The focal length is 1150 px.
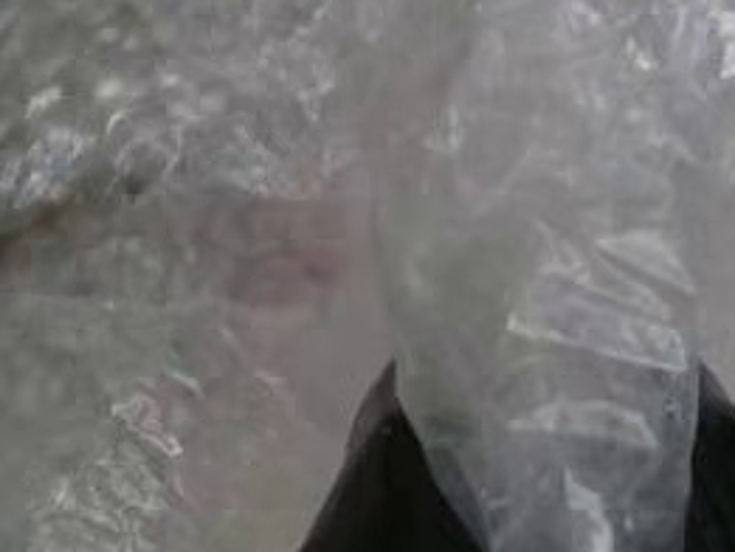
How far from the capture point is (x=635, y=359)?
0.222ft

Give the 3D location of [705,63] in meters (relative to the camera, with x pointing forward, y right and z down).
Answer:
(0.086, 0.026, -0.016)

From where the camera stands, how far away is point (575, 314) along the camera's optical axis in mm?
67

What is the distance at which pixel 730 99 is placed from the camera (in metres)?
0.088

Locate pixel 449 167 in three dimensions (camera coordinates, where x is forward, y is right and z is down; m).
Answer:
(0.071, 0.005, -0.007)

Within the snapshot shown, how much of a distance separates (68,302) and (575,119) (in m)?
0.079

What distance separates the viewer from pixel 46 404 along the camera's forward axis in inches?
5.64

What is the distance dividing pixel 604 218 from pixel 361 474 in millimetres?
22

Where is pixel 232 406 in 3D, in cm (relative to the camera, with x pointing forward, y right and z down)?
(13.5, -1.6, 1.5)

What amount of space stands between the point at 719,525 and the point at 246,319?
7.3 cm

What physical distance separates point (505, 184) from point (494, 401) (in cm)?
1.3

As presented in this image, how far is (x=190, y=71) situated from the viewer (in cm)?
11.5

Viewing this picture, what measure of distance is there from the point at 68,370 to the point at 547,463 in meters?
0.088

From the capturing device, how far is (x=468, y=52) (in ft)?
0.242

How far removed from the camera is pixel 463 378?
0.223 feet

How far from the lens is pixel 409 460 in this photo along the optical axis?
0.219ft

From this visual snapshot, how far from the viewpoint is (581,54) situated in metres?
0.076
